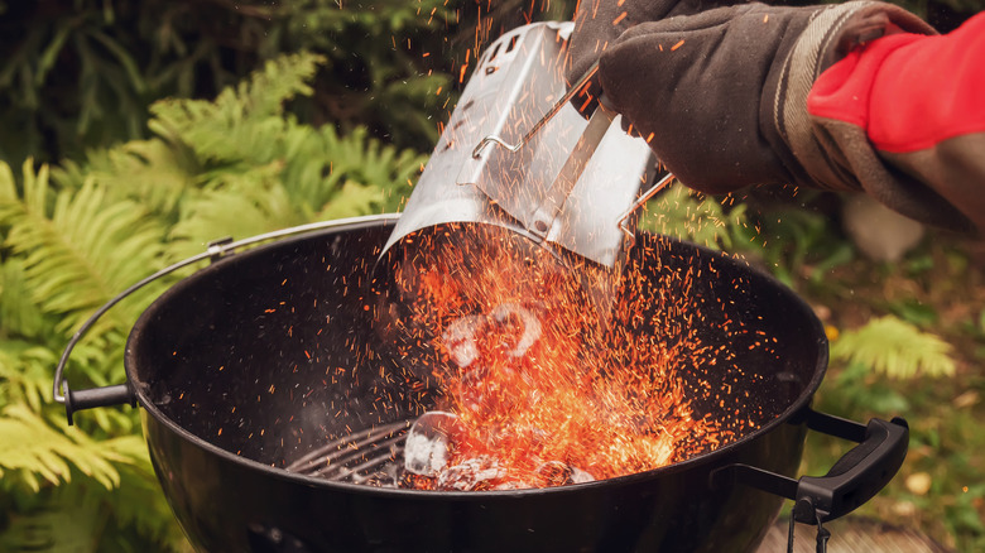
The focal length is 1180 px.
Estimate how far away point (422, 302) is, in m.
1.030
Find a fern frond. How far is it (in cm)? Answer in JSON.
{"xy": [239, 114], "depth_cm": 147.0}
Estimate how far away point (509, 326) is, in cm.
96.8
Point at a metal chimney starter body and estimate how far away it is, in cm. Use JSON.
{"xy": [543, 163], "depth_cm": 85.8}
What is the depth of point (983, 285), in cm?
181.0
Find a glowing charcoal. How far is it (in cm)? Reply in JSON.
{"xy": [429, 443], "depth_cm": 102.4}
